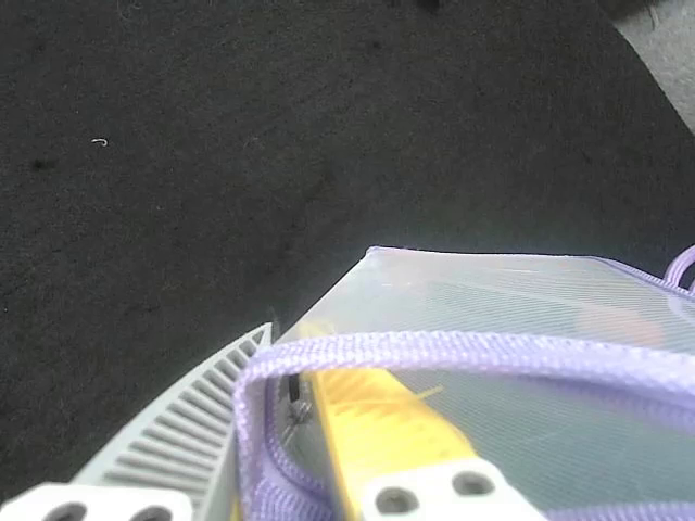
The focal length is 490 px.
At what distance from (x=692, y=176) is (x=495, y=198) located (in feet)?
0.413

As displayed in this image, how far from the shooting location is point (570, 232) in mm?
285

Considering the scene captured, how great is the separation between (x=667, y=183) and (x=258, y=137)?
24.2cm

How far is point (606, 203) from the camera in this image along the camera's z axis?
0.948ft

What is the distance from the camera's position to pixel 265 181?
0.267 m

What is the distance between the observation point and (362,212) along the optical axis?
27.1cm

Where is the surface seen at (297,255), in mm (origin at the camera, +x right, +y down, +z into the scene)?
(-21, 1, 264)

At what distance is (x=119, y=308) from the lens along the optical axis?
0.251 metres

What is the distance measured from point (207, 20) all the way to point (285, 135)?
7.7 cm

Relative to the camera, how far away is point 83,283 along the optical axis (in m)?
0.251

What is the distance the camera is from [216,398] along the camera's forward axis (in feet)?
0.327

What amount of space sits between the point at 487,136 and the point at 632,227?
101 mm

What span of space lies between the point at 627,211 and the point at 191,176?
249 mm

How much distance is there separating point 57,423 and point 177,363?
0.207ft

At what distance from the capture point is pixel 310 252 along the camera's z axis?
26.5 centimetres

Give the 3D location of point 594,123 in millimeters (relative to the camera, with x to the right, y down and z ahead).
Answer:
(154, -77, 294)

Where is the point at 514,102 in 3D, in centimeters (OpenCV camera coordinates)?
(10.5, -8.8, 29.0)

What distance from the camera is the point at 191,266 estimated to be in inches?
10.12
